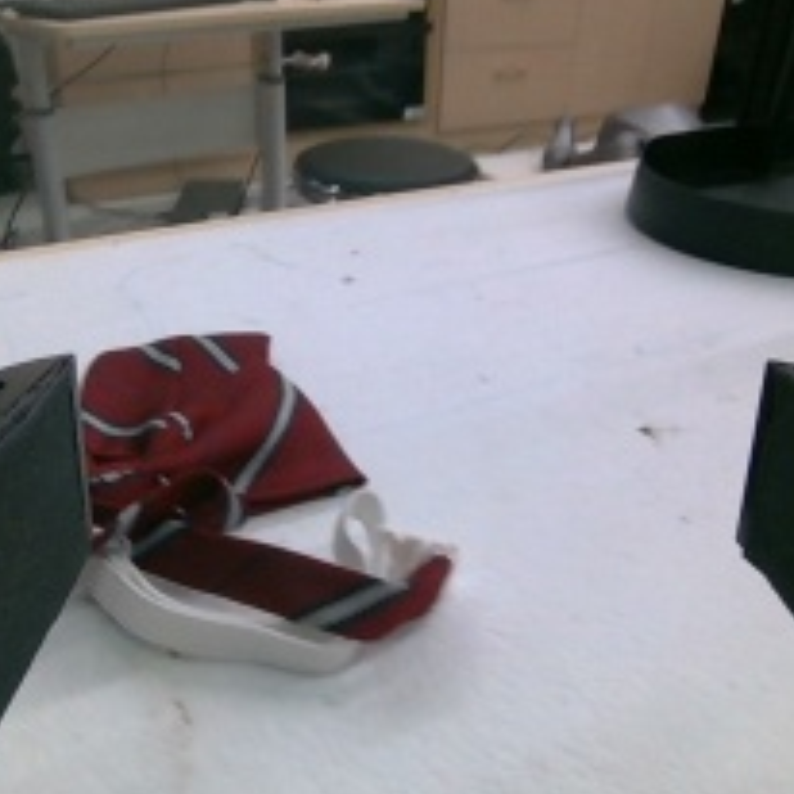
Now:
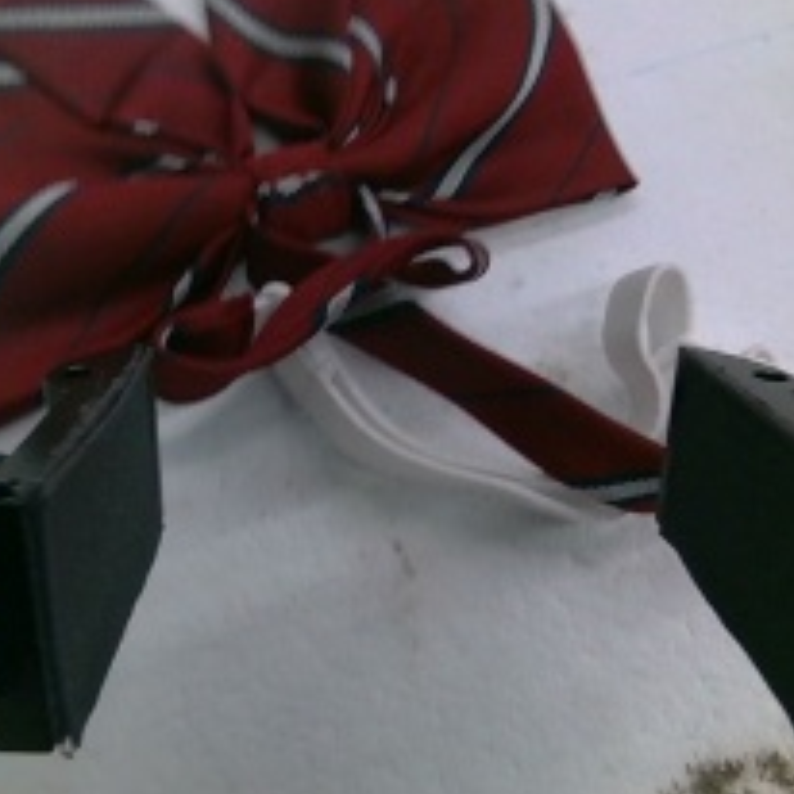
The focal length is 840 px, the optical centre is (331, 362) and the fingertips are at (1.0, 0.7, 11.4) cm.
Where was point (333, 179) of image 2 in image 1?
[142, 473]
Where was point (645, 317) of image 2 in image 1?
[352, 518]
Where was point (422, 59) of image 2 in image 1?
[210, 418]
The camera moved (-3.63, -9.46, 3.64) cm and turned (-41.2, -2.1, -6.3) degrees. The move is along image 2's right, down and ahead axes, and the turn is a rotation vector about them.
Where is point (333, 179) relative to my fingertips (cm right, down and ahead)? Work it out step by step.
Match in image 1: (142, 473)
Lens distortion: small
With the camera's turn undone = (142, 473) rotated by (41.2, 2.1, 6.3) degrees = (167, -221)
Disparity in y = -221 - 179 = -400 px
Pixels from centre = -221 - 362 = -583 px
Depth = (focal length * move down - pixels from centre * move ahead) / disparity = (840 * (-9.46) - (-583) * 3.64) / (-400) = (-7946.4 - (-2122.12)) / (-400) = -5824.28 / (-400) = 14.6 cm
Right of the camera = (x - centre x) * depth / focal length = (333 - 331) * 14.6 / 840 = 0.0 cm
Down from the camera = (y - centre y) * depth / focal length = (179 - 362) * 14.6 / 840 = -3.2 cm
Offset = (right, down, depth) - fingertips = (0.0, -3.2, 14.6) - (1.0, 0.7, 11.4) = (-1.0, -3.9, 3.2) cm
Would closing now pinch that exact spot? no
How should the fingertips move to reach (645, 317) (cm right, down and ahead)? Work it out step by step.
Match in image 1: (352, 518)
Lens distortion: small
With the camera's turn undone = (352, 518) rotated by (41.2, 2.1, 6.3) degrees = (408, -131)
Disparity in y = -131 - 317 = -448 px
Pixels from centre = -131 - 362 = -493 px
Depth = (focal length * move down - pixels from centre * move ahead) / disparity = (840 * (-9.46) - (-493) * 3.64) / (-448) = (-7946.4 - (-1794.52)) / (-448) = -6151.88 / (-448) = 13.7 cm
Right of the camera = (x - centre x) * depth / focal length = (645 - 331) * 13.7 / 840 = 5.1 cm
Down from the camera = (y - centre y) * depth / focal length = (317 - 362) * 13.7 / 840 = -0.7 cm
Offset = (right, down, depth) - fingertips = (5.1, -0.7, 13.7) - (1.0, 0.7, 11.4) = (4.1, -1.4, 2.3) cm
Would closing now pinch that exact spot? no
